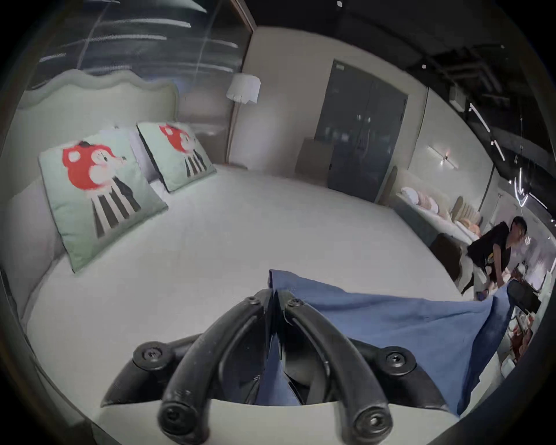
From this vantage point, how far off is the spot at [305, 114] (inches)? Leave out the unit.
86.2
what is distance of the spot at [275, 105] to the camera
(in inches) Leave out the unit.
84.5
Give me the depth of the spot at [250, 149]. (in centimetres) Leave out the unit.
251.9
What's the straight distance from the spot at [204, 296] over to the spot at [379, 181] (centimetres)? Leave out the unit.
317.7
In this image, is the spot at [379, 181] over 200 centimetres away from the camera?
yes
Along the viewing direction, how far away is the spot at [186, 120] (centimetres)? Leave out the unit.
127.9
